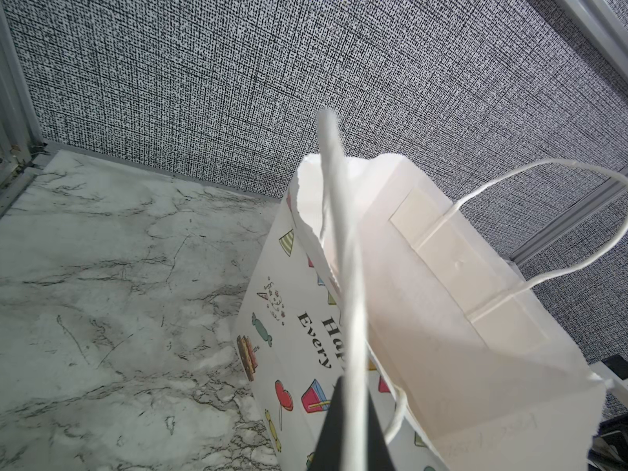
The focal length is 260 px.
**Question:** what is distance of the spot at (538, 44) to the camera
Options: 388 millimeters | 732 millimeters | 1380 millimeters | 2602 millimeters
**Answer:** 388 millimeters

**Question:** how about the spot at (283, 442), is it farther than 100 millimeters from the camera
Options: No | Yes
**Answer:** Yes

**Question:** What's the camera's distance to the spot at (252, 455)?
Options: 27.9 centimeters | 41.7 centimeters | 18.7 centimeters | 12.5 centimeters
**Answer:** 27.9 centimeters

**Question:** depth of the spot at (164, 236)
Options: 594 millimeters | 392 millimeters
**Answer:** 392 millimeters

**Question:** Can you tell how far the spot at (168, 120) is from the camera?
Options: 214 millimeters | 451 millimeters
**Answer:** 451 millimeters

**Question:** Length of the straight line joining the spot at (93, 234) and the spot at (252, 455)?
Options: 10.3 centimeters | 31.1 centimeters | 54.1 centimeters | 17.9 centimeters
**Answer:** 31.1 centimeters

